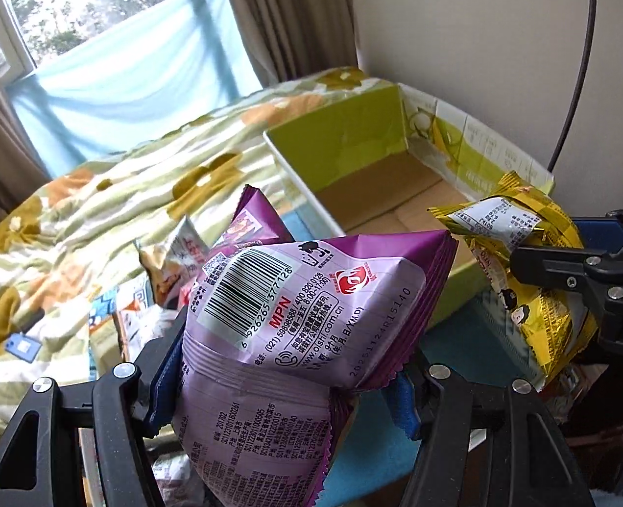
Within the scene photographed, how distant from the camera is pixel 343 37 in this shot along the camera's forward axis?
1.179 m

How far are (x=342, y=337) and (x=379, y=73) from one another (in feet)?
4.722

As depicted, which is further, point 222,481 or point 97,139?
point 97,139

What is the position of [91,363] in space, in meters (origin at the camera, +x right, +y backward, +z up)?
(-0.314, -0.334, -0.168)

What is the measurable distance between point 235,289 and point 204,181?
2.625 ft

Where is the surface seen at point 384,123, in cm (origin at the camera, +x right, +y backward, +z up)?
(11.9, -43.8, 20.3)

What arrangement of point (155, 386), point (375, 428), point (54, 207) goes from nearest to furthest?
point (155, 386), point (375, 428), point (54, 207)

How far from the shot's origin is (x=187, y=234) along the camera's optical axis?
380 mm

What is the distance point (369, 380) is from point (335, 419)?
0.052 feet

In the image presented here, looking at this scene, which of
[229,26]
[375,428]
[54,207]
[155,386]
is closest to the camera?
[155,386]

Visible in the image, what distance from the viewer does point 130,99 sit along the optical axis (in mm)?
1095

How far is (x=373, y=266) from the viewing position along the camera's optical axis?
0.086m

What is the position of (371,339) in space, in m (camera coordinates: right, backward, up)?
(0.016, -0.079, -0.023)

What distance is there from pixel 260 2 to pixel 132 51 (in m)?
0.618

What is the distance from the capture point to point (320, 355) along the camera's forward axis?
0.078 metres

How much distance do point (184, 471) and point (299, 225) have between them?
1.125 feet

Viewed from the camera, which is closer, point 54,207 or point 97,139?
point 54,207

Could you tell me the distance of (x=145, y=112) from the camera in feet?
3.839

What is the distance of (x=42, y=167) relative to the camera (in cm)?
97.8

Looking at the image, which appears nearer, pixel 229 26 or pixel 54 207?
pixel 54 207

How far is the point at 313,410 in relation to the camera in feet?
0.257

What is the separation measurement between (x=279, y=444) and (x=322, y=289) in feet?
0.157

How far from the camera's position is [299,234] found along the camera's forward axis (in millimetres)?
419
